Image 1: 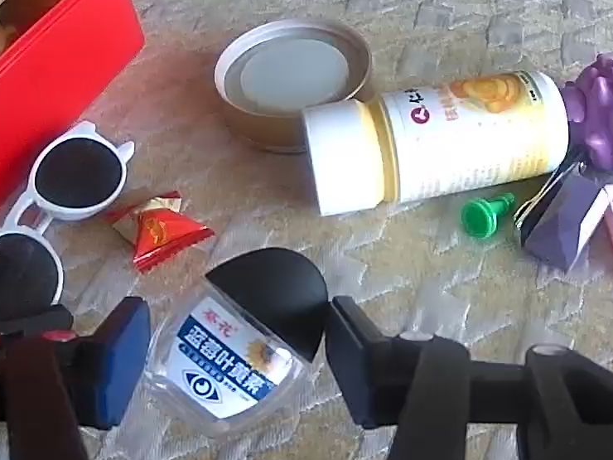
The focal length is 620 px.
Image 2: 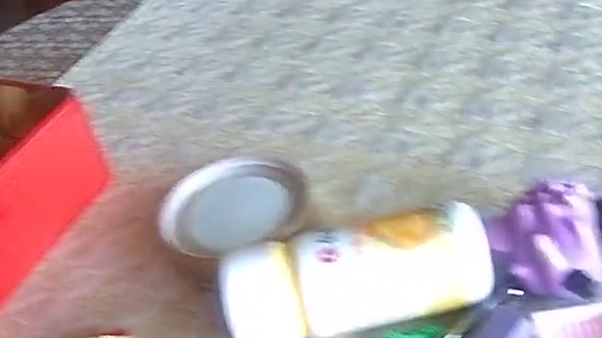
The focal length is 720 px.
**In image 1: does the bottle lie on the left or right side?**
Right

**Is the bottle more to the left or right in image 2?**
Right

